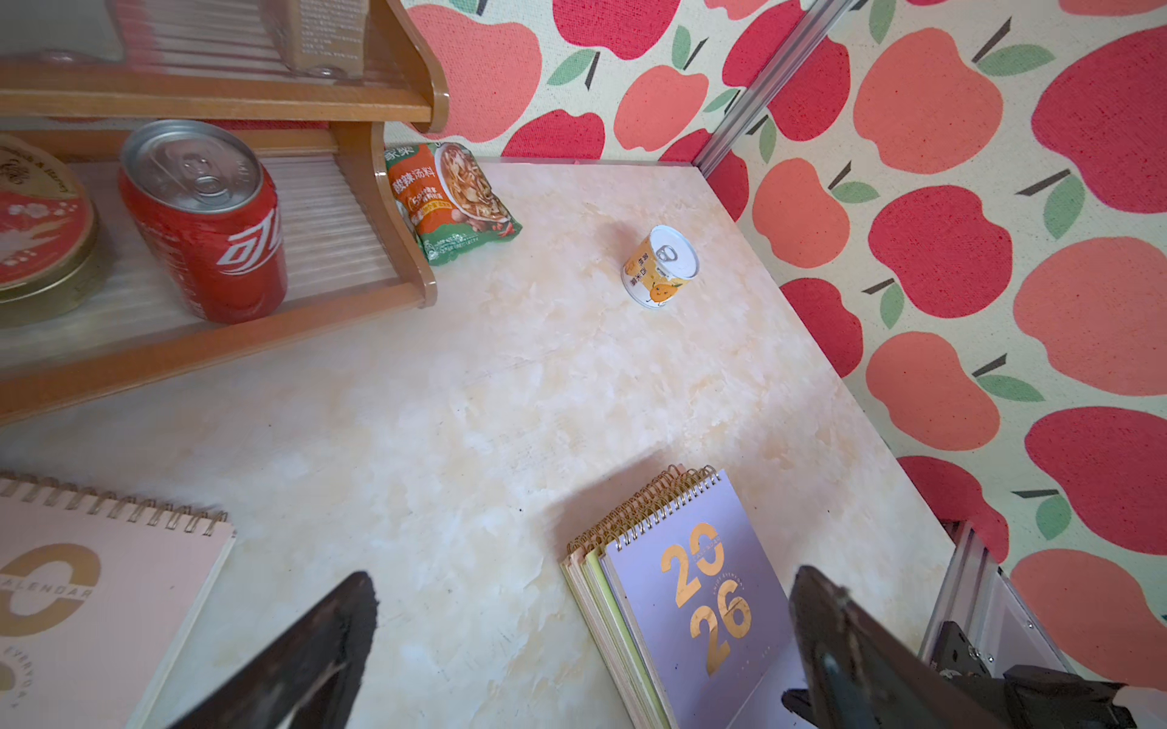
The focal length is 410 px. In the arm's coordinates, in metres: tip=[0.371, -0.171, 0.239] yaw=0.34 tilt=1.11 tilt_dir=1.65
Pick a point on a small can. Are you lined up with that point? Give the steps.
Small can: at (196, 186)
Where the gripper would land, going straight down: (420, 623)
Offset right in the picture ≈ -0.160 m
Offset up in the picture ≈ 0.170 m
Picture right, in the arm's axes = (cos(yaw), sin(yaw)) = (cos(0.34), sin(0.34)) = (0.943, 0.333)
Picture up, in the arm's axes = (-sin(yaw), cos(yaw)) = (-0.333, 0.943)
Move = offset right · picture right + offset up · picture up = -0.160 · (0.943, 0.333) + 0.170 · (-0.333, 0.943) = (-0.207, 0.107) m
Goal = tip + move = (0.371, -0.171) + (-0.207, 0.107) = (0.164, -0.064) m
Distance to move = √((-0.207)² + 0.107²) = 0.233 m
Lined up (within 0.02 m)? 0.233 ≥ 0.02, so no
